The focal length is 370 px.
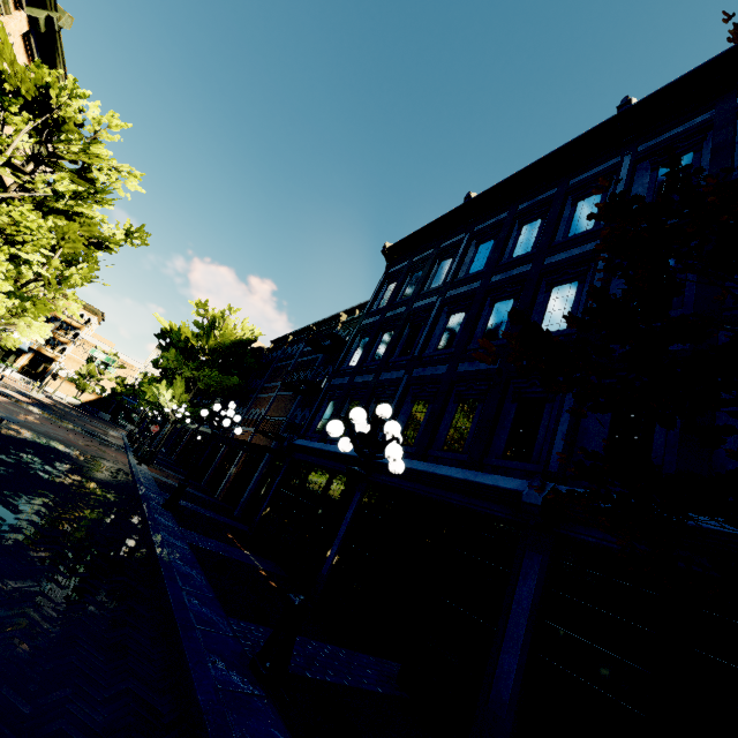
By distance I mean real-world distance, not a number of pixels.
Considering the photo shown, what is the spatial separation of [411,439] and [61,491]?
26.8 feet

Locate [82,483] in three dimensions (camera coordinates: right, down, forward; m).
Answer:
(-7.75, 3.10, 9.98)

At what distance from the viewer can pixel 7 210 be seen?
11.0 meters

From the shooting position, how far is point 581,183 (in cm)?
988

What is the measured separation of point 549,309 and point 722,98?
5.56 m

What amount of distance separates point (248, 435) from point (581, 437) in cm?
1996

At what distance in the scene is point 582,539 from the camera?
516 centimetres

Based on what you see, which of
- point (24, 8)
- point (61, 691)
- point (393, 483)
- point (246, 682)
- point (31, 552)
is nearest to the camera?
point (61, 691)

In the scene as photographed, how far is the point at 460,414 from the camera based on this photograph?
8680 millimetres

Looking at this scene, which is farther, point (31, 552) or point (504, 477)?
point (504, 477)

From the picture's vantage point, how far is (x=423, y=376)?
406 inches

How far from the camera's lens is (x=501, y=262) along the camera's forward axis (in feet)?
35.5

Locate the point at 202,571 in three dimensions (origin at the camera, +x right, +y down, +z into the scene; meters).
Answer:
(-3.18, 3.86, 7.04)

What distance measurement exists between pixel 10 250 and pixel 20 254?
163cm

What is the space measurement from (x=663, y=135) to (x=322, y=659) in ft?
42.2

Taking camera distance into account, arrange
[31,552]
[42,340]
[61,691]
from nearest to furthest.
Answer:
[61,691]
[31,552]
[42,340]

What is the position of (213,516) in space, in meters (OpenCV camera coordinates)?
(-5.87, 5.57, 13.97)

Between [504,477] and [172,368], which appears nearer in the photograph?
[504,477]

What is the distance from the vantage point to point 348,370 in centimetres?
1473

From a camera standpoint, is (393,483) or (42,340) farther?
(42,340)

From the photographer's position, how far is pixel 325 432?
12797mm

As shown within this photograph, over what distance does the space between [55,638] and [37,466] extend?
8134 mm

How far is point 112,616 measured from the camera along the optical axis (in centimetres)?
440
